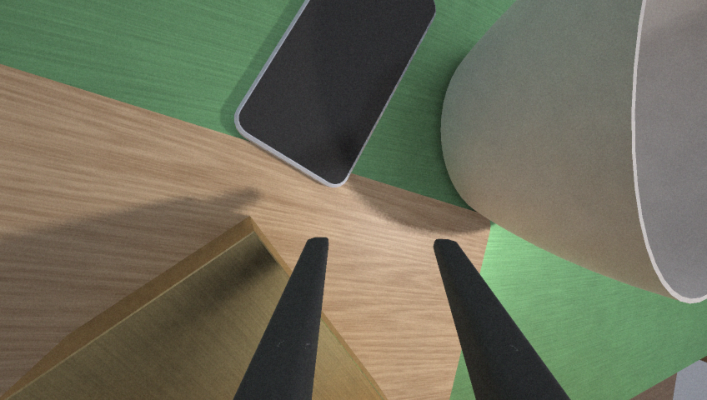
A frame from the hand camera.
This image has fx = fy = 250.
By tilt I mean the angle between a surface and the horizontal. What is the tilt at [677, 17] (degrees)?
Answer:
80°
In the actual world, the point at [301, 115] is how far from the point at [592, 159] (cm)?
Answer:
13 cm
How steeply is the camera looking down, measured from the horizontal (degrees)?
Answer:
65°
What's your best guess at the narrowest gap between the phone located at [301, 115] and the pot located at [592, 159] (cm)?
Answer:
3 cm
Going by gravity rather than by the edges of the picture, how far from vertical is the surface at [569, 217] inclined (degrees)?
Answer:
7°
